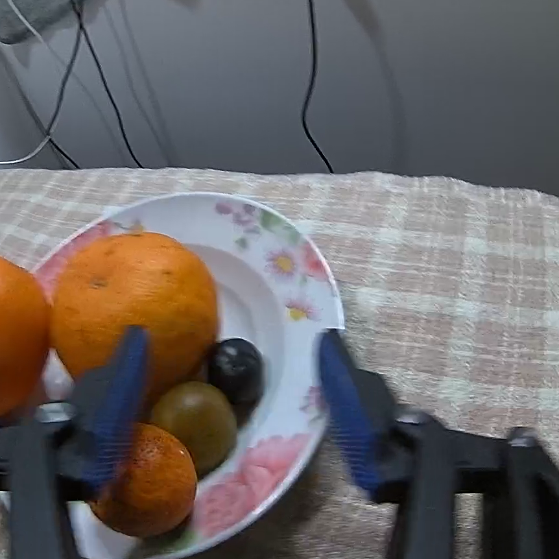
the small dark fruit seen at 235,362 span across: 2.0 centimeters
the small orange fruit seen at 148,500/the small dark fruit seen at 235,362 farther from lens: the small dark fruit
the white floral plate seen at 275,283 depth estimate: 16.9 centimeters
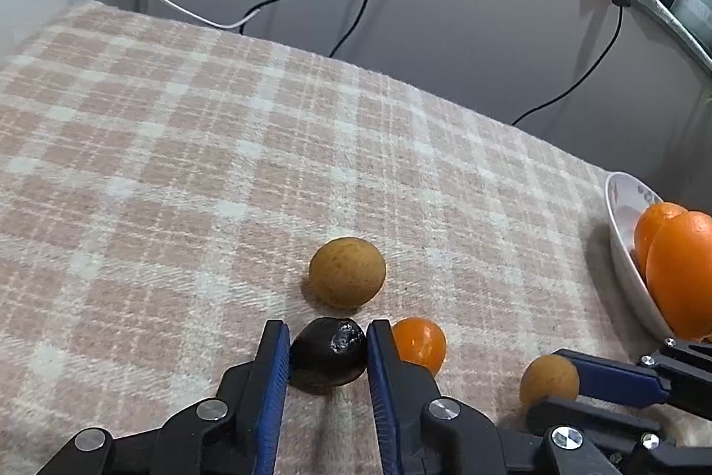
the small brown fruit seen at 348,270 span across: 2.8 centimeters
the white floral plate seen at 627,196/the small brown fruit seen at 348,270 farther from lens: the white floral plate
the dark fruit seen at 330,354 depth estimate: 11.7 centimeters
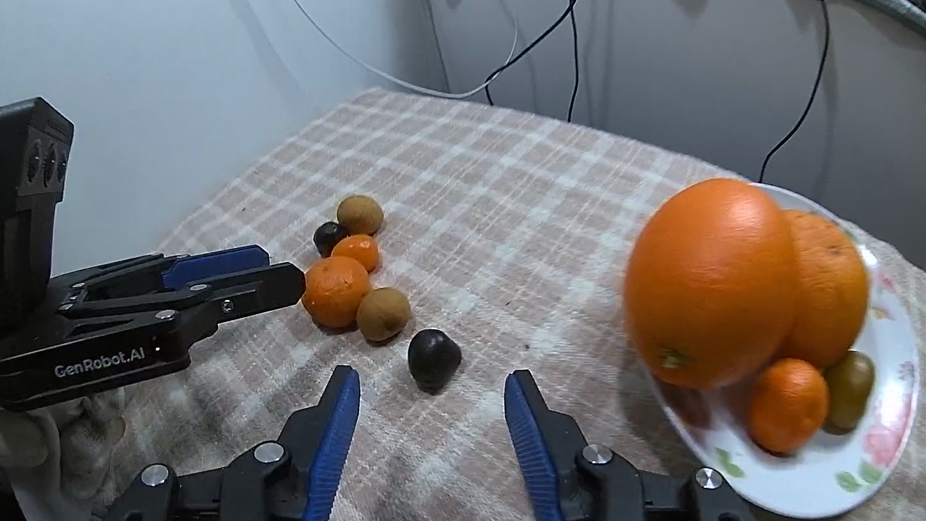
the small dark round fruit seen at 433,355 span across: 2.4 centimeters
the small orange fruit seen at 337,282/the small dark round fruit seen at 433,355 farther from lens: the small orange fruit
